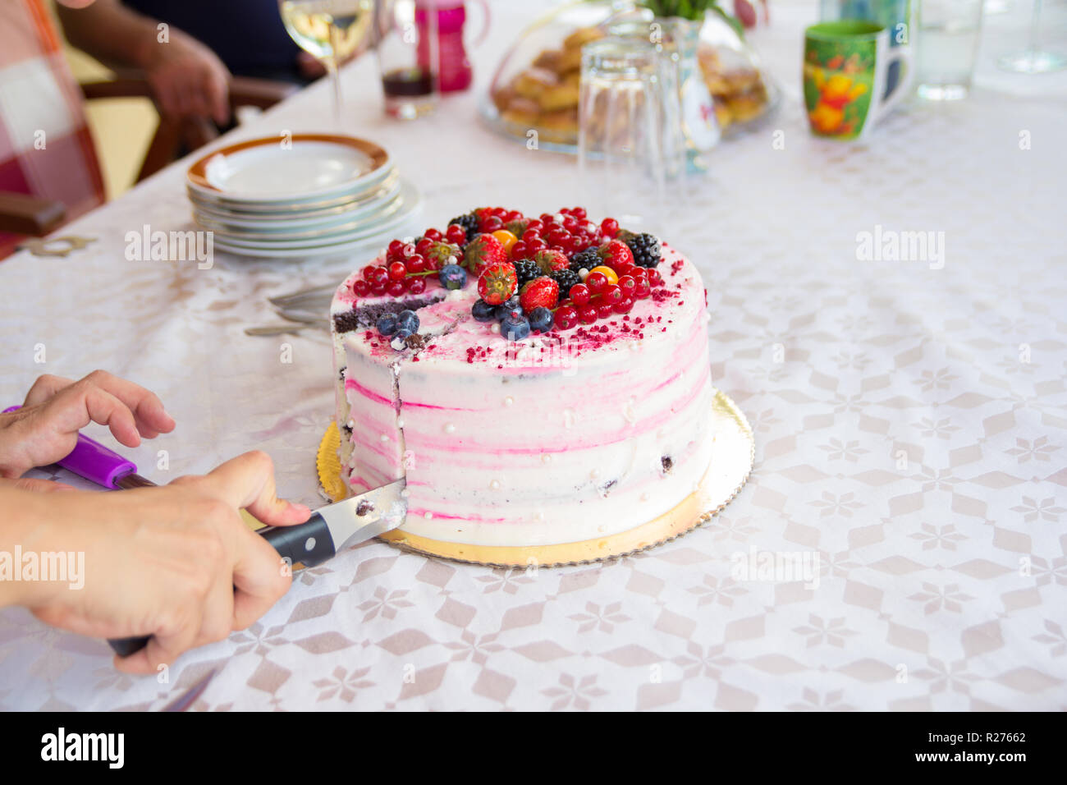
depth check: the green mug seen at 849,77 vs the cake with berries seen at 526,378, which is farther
The green mug
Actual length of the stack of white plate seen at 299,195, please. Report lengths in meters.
Approx. 0.180 metres
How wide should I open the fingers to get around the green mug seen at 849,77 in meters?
Approx. 0.089 metres
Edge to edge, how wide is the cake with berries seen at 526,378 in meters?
Approx. 0.216 metres
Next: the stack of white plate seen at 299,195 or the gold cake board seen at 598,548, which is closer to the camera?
The gold cake board
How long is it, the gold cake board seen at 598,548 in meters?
Approx. 0.242 metres
